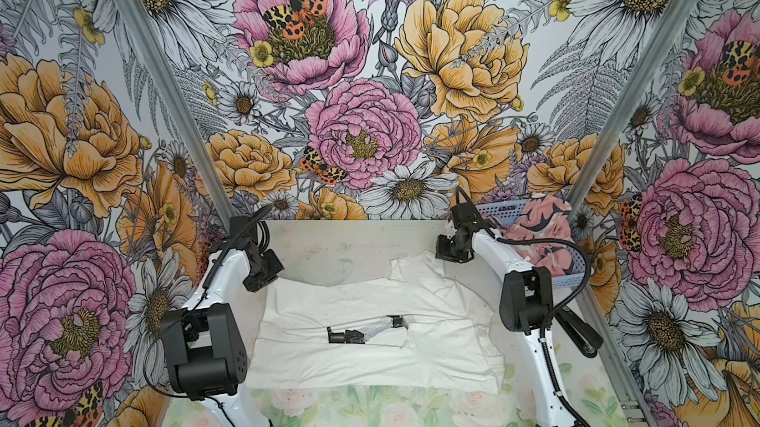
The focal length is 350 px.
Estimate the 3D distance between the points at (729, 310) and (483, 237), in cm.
48.7
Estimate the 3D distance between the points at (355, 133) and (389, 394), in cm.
72.7
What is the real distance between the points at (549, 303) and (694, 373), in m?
0.38
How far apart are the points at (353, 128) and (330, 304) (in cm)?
51.8
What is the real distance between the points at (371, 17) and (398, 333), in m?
0.79
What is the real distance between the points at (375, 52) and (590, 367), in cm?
97.7
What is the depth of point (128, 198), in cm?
76.5
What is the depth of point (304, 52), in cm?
85.0
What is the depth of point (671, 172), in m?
0.81
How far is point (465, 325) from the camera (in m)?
0.97
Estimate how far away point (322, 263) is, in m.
1.14
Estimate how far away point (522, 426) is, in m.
0.81
